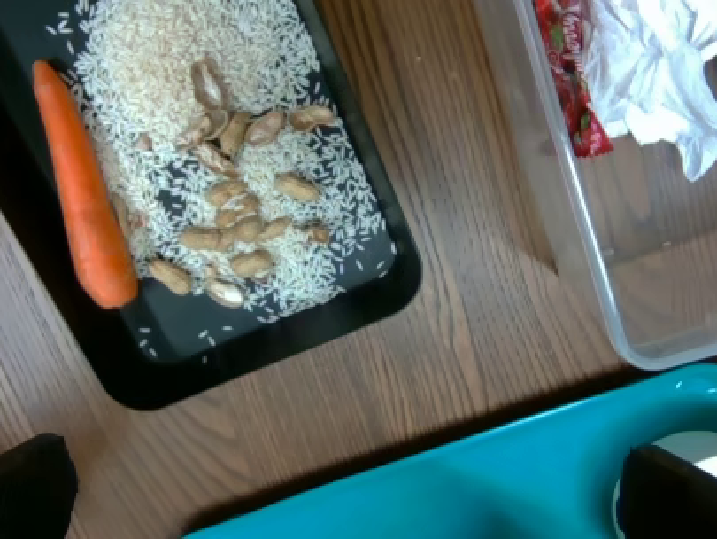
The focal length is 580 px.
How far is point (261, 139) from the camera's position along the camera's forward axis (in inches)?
12.31

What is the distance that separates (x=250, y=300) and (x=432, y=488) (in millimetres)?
174

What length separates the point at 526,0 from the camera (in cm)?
22.2

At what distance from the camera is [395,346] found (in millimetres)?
356

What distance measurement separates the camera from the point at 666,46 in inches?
11.04

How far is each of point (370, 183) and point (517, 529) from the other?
10.08 inches

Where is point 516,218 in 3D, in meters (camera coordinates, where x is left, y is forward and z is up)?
(-0.093, 0.340, 0.030)

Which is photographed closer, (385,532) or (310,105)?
(310,105)

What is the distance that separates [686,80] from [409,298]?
18.0 centimetres

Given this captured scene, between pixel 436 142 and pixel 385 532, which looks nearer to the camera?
pixel 436 142

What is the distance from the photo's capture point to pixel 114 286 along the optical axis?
1.026 ft

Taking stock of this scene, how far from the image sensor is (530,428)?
0.371 meters

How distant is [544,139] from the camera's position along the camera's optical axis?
274 millimetres

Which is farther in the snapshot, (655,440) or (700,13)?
(655,440)

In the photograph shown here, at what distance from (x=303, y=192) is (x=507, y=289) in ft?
0.447

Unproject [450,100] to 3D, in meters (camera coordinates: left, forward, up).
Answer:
(-0.051, 0.320, 0.094)

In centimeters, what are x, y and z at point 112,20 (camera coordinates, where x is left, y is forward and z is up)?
(12.8, 29.4, 12.9)

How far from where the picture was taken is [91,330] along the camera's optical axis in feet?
1.074

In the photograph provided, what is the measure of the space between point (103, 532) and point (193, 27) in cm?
32.5

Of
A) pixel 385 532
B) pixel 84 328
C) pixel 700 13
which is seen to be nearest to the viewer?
pixel 700 13

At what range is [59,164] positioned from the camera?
0.976 ft

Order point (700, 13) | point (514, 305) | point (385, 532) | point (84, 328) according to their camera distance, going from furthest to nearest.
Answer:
1. point (385, 532)
2. point (514, 305)
3. point (84, 328)
4. point (700, 13)

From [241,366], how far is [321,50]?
18.6 centimetres
